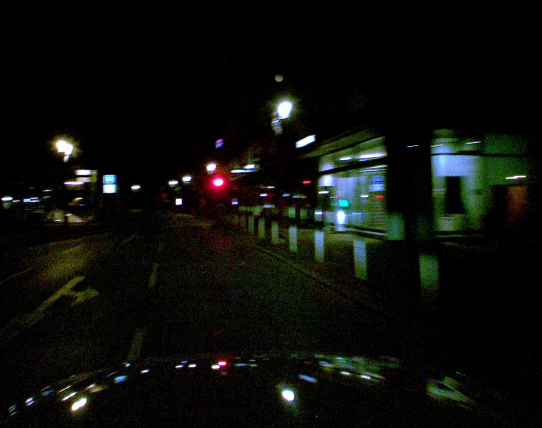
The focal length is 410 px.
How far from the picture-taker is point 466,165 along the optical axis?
1404 cm

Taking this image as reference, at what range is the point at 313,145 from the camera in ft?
52.3

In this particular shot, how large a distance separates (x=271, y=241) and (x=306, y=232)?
4038 millimetres

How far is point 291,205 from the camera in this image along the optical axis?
24.3 meters

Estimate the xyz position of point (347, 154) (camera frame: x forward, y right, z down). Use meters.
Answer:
(18.64, 3.43, -2.67)

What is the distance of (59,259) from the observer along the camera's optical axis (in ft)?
37.5

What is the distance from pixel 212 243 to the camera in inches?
574

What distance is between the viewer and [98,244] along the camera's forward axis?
15.5m

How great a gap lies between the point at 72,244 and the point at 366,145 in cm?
1212

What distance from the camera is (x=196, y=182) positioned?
72030mm

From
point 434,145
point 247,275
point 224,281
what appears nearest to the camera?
point 224,281

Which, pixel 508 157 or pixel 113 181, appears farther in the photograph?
pixel 113 181

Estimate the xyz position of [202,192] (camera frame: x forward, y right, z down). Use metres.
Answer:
(72.63, -12.29, -3.87)

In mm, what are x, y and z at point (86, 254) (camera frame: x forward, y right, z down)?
(12378, -5608, 1230)

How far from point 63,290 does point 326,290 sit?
4573mm

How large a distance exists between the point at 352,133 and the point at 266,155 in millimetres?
11721

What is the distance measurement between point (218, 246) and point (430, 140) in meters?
7.50

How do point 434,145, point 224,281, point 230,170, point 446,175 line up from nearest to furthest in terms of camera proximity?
1. point 224,281
2. point 434,145
3. point 446,175
4. point 230,170

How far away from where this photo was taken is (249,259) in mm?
10418

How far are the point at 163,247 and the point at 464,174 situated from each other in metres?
10.3

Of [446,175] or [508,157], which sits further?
[446,175]

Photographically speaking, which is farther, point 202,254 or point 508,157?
point 508,157

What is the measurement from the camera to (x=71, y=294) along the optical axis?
23.1 ft
